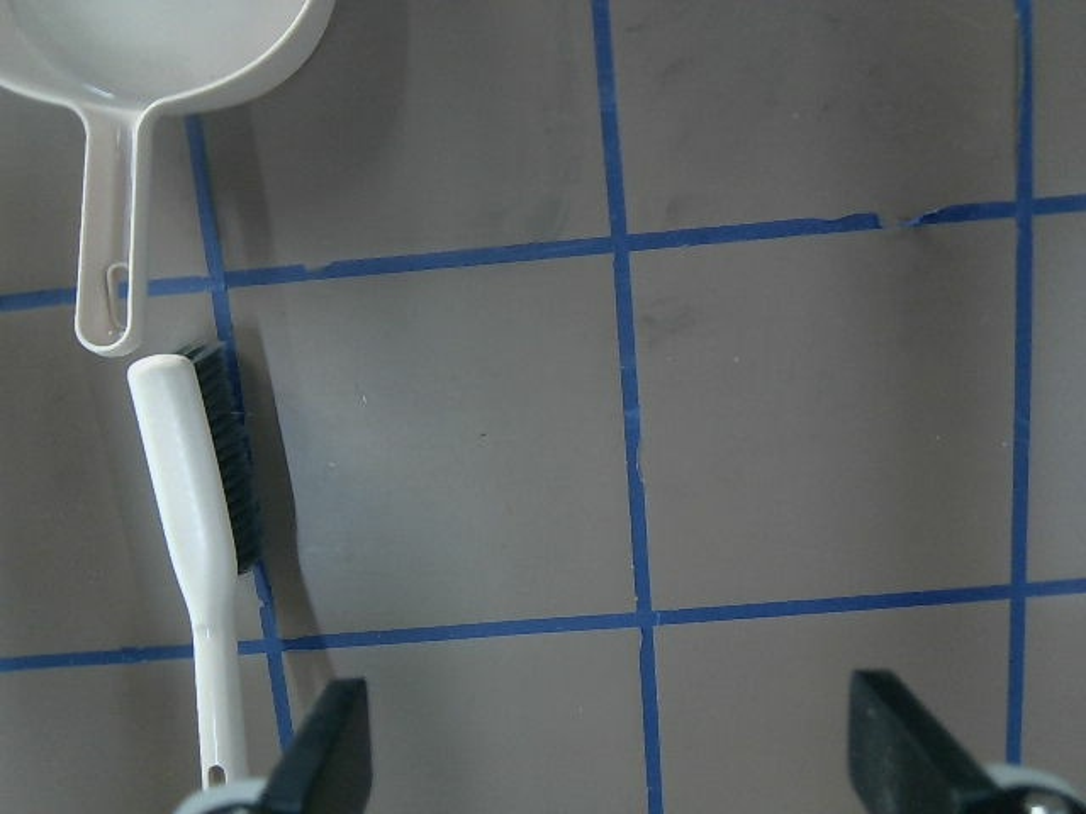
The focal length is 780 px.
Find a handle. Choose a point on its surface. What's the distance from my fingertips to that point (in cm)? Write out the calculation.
Where the fingertips would meet: at (606, 696), depth ≈ 16.0 cm
Handle: at (119, 136), depth ≈ 40.9 cm
Ahead = object depth − fingertip depth = 40.9 − 16.0 = 24.9 cm
Right of the fingertips ≈ -23.8 cm
Down from the fingertips ≈ -19.9 cm
Total distance = √(ahead² + right² + down²) = √(24.9² + (-23.8)² + (-19.9)²) = 39.8 cm
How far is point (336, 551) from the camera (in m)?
0.503
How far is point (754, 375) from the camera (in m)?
0.478
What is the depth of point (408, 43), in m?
0.448
